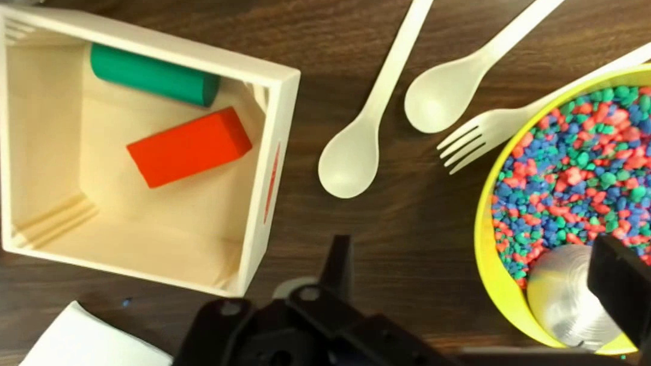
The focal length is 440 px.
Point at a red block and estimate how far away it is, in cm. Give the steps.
Pixel: (191, 148)
Endpoints: (138, 168), (243, 129)
Apparent span = √((243 − 138)² + (168 − 129)²) = 112 px
Real span ≈ 6.6 cm
Depth = focal length × real span / apparent span = 440 × 6.6 / 112 = 25.9 cm
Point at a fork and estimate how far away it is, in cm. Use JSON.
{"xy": [497, 125], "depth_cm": 28.9}
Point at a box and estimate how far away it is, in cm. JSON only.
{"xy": [148, 223], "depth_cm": 30.9}
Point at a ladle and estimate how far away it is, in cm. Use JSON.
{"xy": [564, 297], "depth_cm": 27.0}
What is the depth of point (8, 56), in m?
0.22
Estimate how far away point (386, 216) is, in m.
0.32
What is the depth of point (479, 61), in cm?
27.3
